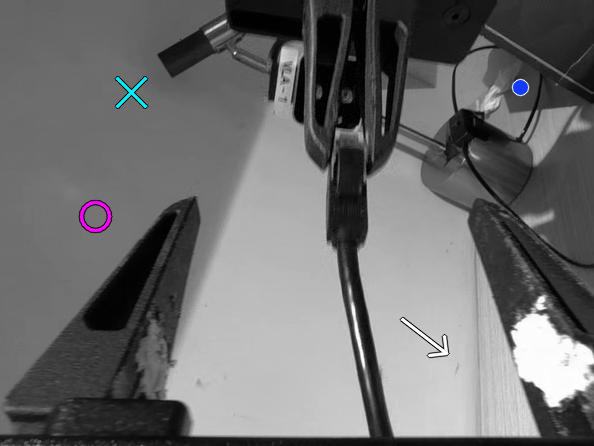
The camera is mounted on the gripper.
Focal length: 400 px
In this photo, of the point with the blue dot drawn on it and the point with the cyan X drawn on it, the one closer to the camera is the point with the cyan X drawn on it.
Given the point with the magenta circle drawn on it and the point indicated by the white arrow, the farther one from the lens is the point indicated by the white arrow.
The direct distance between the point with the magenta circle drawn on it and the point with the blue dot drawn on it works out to 613 mm.
